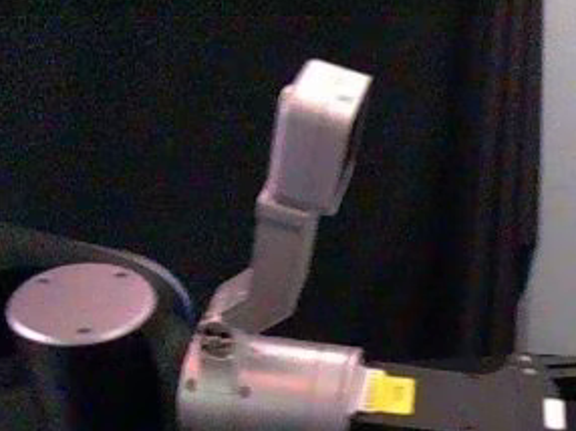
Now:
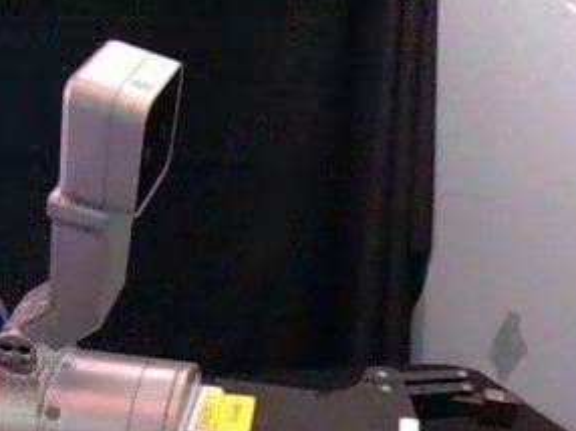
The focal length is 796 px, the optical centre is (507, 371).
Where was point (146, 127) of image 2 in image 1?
[347, 137]
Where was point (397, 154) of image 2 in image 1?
[505, 150]
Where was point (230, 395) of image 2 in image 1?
[391, 377]
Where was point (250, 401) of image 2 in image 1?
[410, 383]
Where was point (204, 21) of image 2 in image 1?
[325, 29]
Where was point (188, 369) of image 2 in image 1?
[356, 353]
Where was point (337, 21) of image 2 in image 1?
[447, 23]
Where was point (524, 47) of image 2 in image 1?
out of view
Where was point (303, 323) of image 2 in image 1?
[414, 315]
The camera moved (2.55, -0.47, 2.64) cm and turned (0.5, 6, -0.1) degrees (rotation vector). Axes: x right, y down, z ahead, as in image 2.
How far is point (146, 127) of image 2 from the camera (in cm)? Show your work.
Same point in image 1: (347, 137)
Lens distortion: small
Corrected for the turn = (347, 137) rotated by (-0.5, -6, 0.1) degrees = (259, 138)
Shift in x = 259 - 146 = 113 px
Pixels from centre = 259 - 507 = -248 px
Depth = (focal length * move right - pixels from centre * move ahead) / shift = (796 * 2.55 - (-248) * 2.64) / 113 = (2029.8 - (-654.72)) / 113 = 2684.52 / 113 = 23.8 cm
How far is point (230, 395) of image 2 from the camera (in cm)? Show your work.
Same point in image 1: (391, 377)
Lens distortion: small
Corrected for the turn = (391, 377) rotated by (-0.5, -6, 0.1) degrees = (304, 384)
Shift in x = 304 - 230 = 74 px
Pixels from centre = 304 - 507 = -203 px
Depth = (focal length * move right - pixels from centre * move ahead) / shift = (796 * 2.55 - (-203) * 2.64) / 74 = (2029.8 - (-535.92)) / 74 = 2565.72 / 74 = 34.7 cm
